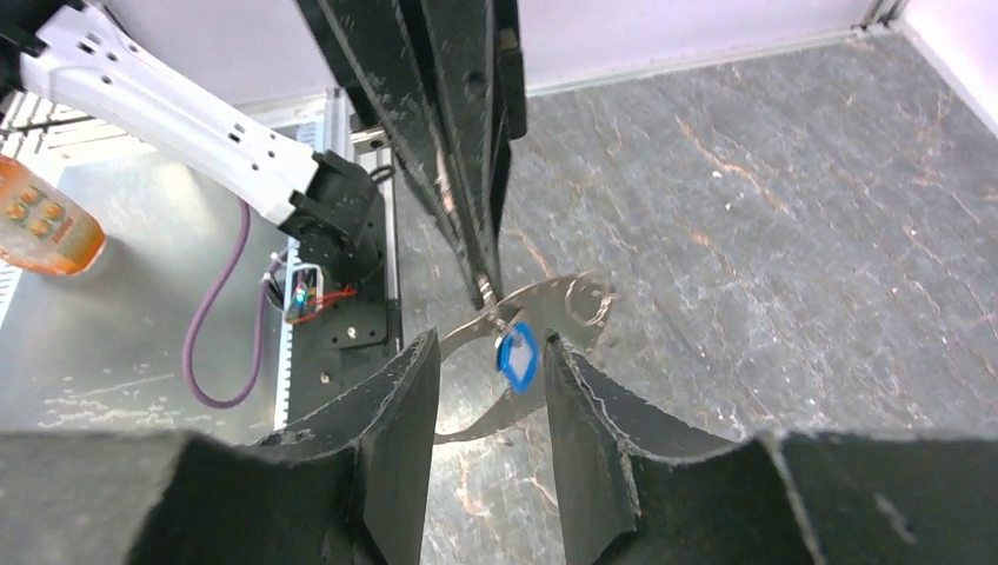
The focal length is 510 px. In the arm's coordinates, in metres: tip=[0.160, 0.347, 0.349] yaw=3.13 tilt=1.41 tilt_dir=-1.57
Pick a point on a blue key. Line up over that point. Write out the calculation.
Blue key: pixel (518, 353)
Spot straight below the gripper: (527, 497)
Offset right in the image: about 0.006 m
Offset up in the image: about 0.016 m
Image right, in the arm's axes = (cos(yaw), sin(yaw)) = (cos(3.13), sin(3.13)) = (-1.000, 0.012)
Image up, in the arm's axes = (-sin(yaw), cos(yaw)) = (-0.012, -1.000)
Move = offset right * image right + offset up * image up = 0.006 * (-1.000, 0.012) + 0.016 * (-0.012, -1.000) = (-0.006, -0.016) m
Target = tip + move = (0.160, 0.347) + (-0.006, -0.016) = (0.154, 0.331) m
Length of the move = sqrt((-0.006)^2 + (-0.016)^2) = 0.017 m
Lined up already (within 0.02 m)? 0.017 < 0.02, so yes
